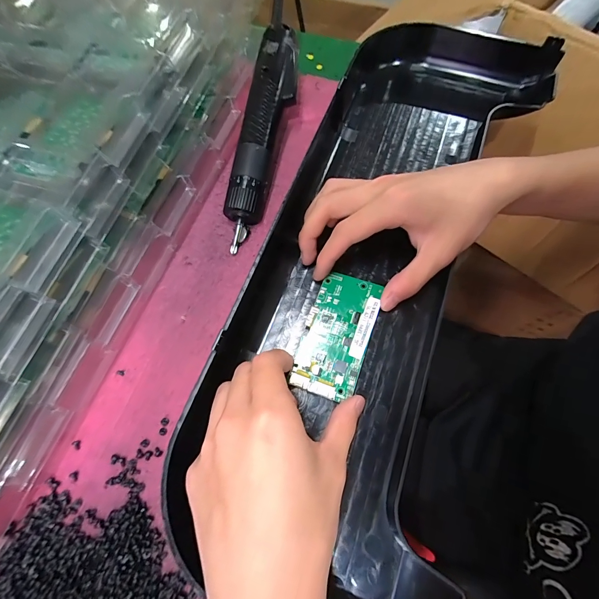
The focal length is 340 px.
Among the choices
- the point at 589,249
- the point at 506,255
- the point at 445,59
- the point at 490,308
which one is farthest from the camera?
the point at 490,308

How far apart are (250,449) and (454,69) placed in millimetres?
407

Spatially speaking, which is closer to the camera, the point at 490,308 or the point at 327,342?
the point at 327,342

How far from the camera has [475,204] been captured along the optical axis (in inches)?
9.09

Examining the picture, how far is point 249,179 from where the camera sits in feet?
0.94

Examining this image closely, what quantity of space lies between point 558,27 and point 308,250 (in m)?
0.37

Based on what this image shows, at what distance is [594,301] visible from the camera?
1.470 feet

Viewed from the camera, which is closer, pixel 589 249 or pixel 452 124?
pixel 452 124

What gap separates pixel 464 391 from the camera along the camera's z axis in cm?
39.9

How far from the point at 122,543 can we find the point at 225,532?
10.1 centimetres

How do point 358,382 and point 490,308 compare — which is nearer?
point 358,382

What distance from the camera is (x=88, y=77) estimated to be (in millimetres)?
287

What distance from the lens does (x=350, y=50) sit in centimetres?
39.7

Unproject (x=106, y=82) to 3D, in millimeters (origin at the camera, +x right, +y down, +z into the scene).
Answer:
(-165, -186, 288)

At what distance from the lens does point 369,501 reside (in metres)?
0.22

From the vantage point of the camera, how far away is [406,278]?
0.819 ft

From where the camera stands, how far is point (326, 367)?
24.3cm

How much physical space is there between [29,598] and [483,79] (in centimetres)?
55.3

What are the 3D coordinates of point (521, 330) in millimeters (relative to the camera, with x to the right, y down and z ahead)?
(464, 65, 702)

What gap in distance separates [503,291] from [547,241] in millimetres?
186

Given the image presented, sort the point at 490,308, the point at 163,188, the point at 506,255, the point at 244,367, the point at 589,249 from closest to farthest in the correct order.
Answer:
the point at 244,367, the point at 163,188, the point at 589,249, the point at 506,255, the point at 490,308

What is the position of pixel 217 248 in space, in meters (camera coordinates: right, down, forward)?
(-0.073, -0.045, 0.298)

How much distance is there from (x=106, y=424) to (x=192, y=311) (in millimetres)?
102
